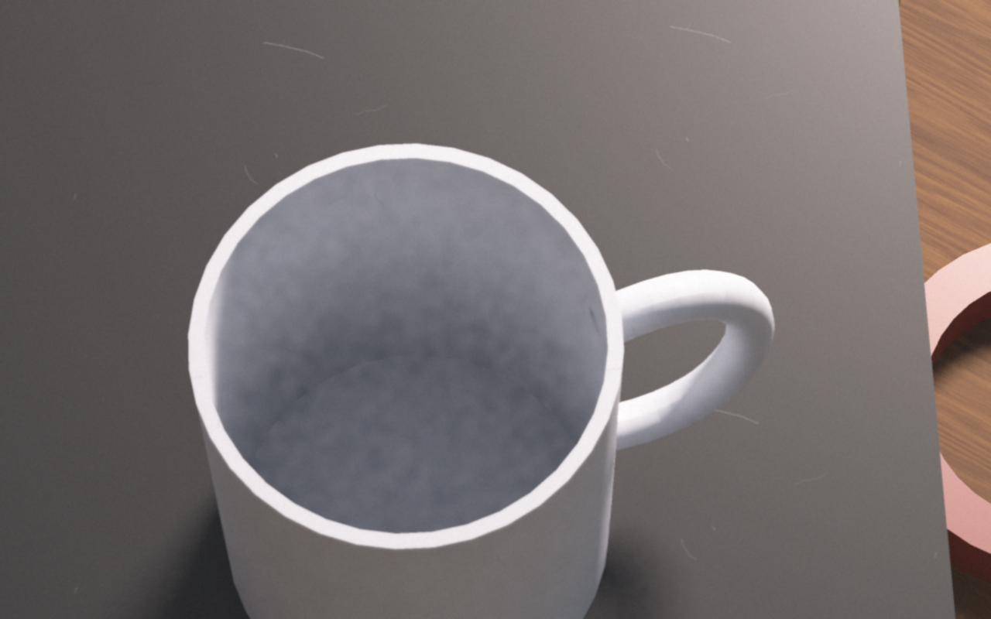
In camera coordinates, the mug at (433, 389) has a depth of eight hundred fifty-four millimetres.
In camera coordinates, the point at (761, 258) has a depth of eight hundred seventy millimetres.
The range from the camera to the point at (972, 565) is one thousand ninety-six millimetres.
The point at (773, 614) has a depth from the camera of eight hundred thirty-eight millimetres.
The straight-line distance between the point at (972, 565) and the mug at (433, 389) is two hundred ninety-one millimetres.
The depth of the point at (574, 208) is eight hundred seventy-five millimetres.
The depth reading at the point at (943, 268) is one thousand one hundred fourteen millimetres.
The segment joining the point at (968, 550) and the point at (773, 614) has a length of two hundred sixty millimetres.
